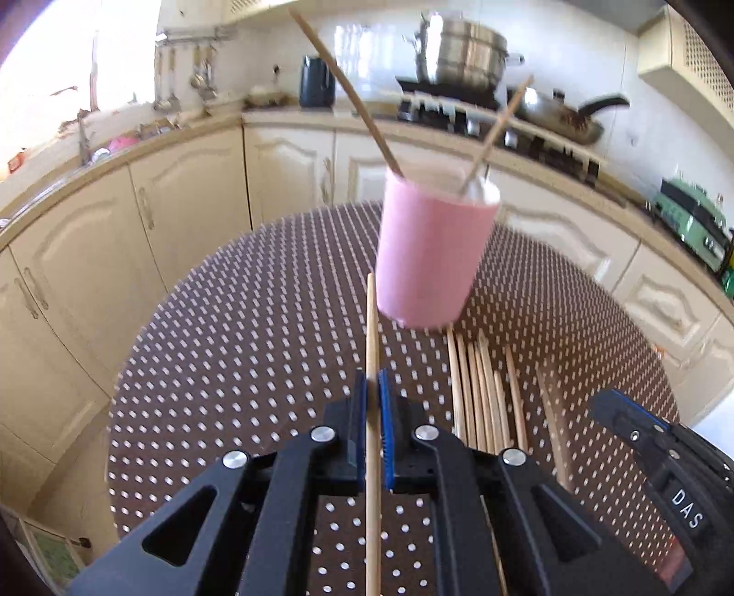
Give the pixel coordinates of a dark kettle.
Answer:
[316, 82]

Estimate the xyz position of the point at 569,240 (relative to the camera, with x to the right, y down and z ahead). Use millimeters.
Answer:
(457, -152, 514)

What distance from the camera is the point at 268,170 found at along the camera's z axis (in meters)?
0.845

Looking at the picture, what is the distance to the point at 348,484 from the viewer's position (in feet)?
0.212

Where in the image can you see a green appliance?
(692, 220)

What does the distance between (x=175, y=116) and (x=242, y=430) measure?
1.279 m

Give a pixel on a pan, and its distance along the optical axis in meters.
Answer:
[564,119], 0.458 meters

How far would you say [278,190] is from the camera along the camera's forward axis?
0.879m

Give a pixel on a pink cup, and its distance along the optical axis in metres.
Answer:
(431, 256), 0.178 metres

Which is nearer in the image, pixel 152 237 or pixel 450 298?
pixel 450 298

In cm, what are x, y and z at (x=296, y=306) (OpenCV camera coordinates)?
(-6.0, 0.0, 22.6)

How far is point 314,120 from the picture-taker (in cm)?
64.7

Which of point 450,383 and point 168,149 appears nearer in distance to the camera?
point 450,383

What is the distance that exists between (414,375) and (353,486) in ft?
0.433

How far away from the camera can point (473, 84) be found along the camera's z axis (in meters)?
0.574

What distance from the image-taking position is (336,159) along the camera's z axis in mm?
705

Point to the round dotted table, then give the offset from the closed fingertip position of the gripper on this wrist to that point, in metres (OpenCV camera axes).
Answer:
(229,344), offset (-0.104, -0.007, 0.060)

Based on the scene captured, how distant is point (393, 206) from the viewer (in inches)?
6.95

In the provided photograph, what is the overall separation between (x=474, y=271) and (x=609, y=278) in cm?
58.2

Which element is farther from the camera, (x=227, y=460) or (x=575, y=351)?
(x=575, y=351)

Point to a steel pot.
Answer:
(458,51)

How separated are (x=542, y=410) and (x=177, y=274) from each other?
1.037 meters

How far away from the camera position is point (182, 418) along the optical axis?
0.467 ft
